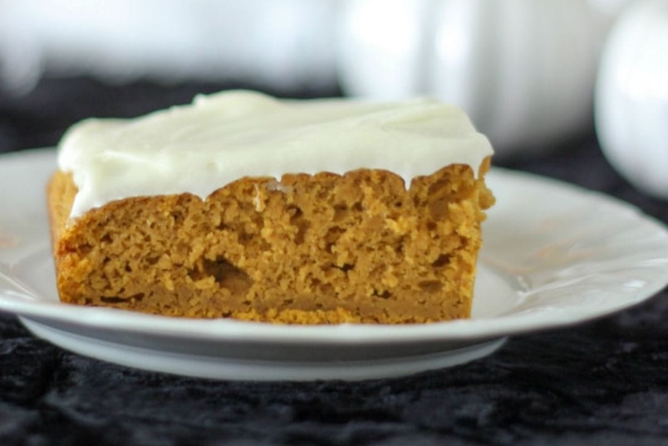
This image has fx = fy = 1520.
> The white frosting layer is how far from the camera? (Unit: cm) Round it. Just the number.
29
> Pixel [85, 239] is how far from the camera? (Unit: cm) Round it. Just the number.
29
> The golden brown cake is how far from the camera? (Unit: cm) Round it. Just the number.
29
